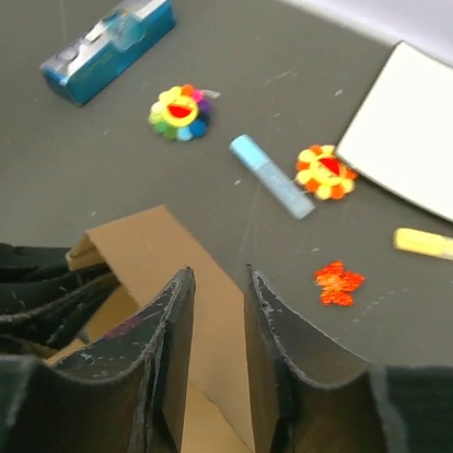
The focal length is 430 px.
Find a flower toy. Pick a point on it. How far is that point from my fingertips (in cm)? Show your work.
Where the fingertips would meet: pixel (218, 277), depth ≈ 14.9 cm
Flower toy: pixel (179, 112), depth ≈ 49.9 cm
Ahead = object depth - fingertip depth = 49.9 - 14.9 = 35.0 cm
Right of the fingertips ≈ -5.4 cm
Down from the fingertips ≈ -14.5 cm
Distance = √(ahead² + right² + down²) = √(35.0² + (-5.4)² + (-14.5)²) = 38.3 cm
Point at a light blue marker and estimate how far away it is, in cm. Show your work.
Pixel: (243, 147)
Opposite edges: (235, 138), (308, 214)
Size in the image = √((308 - 235)² + (214 - 138)²) = 105 px
Real size ≈ 11.9 cm
Distance = focal length · real size / size in the image = 430 · 11.9 / 105 = 48.7 cm
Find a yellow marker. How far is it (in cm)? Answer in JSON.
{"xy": [410, 240], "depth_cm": 43.6}
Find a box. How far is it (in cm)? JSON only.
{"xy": [118, 39], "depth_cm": 52.4}
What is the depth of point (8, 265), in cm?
21.8
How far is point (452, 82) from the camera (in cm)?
53.4
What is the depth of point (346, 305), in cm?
41.9
